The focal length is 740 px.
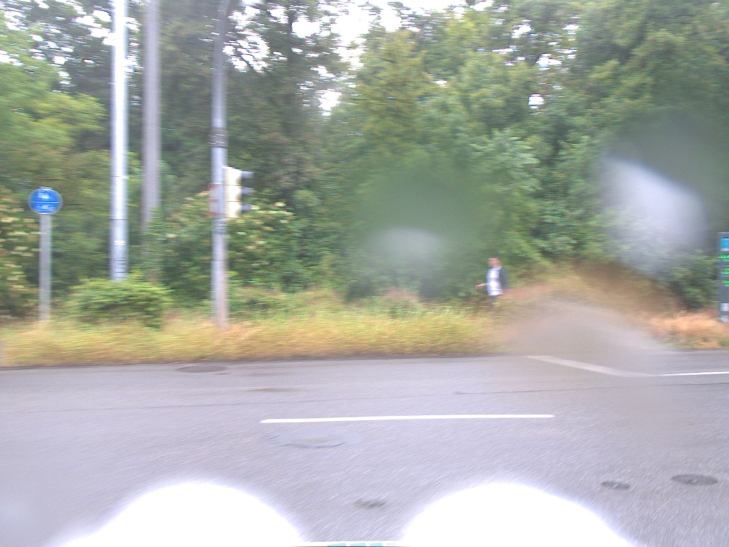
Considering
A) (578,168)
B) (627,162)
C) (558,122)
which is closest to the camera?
(627,162)

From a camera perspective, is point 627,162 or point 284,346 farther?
point 627,162

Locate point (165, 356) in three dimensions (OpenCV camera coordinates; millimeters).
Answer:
(-3271, 1302, 11992)

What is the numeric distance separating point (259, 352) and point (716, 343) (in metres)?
9.65

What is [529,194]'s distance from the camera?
2425 cm

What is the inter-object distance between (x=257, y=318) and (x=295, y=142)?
1089 centimetres

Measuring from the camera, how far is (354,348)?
13.0m

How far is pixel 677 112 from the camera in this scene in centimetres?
2201

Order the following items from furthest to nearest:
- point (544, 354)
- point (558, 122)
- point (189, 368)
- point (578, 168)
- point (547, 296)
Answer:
point (558, 122), point (578, 168), point (547, 296), point (544, 354), point (189, 368)

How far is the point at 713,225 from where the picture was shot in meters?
24.1

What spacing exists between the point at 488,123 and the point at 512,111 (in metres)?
1.21

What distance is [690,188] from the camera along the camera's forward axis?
24.5 metres

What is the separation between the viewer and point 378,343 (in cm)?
1312

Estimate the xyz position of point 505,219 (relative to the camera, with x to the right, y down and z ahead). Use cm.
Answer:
(422, -154, 2218)

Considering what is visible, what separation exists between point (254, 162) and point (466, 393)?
19977 millimetres

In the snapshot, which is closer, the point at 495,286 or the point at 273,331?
the point at 273,331

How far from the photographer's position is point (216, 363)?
12185 mm

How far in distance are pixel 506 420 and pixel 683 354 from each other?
25.6 ft

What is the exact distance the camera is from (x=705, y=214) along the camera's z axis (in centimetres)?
2519

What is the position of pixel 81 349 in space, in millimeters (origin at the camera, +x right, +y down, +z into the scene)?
(-4489, 1145, 11578)

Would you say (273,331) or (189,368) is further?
(273,331)

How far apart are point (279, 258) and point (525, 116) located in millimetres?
15669

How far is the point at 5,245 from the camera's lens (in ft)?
57.2
